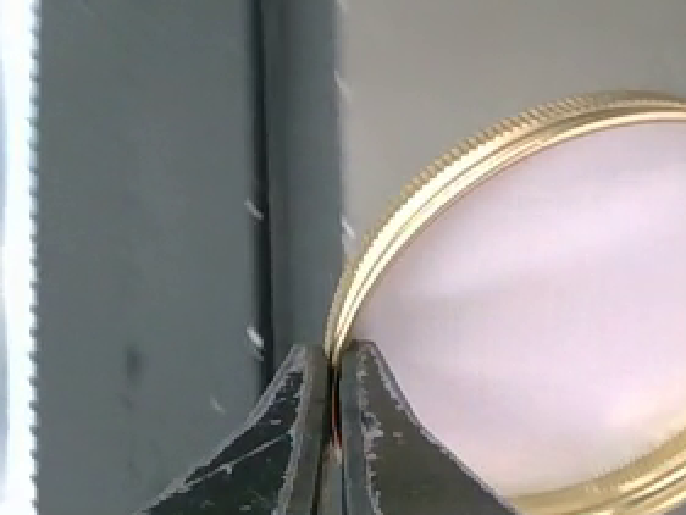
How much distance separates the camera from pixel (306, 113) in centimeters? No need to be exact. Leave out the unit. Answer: 40
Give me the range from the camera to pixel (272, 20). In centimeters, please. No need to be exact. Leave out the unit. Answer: 41
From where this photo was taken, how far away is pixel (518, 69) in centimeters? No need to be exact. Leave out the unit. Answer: 36
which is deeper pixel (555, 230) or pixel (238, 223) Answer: pixel (238, 223)
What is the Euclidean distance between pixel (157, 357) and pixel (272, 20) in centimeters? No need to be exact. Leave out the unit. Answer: 15
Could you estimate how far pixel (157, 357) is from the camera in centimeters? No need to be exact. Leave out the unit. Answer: 41
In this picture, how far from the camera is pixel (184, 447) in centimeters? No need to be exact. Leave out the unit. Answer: 40
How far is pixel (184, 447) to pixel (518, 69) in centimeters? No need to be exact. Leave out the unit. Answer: 20
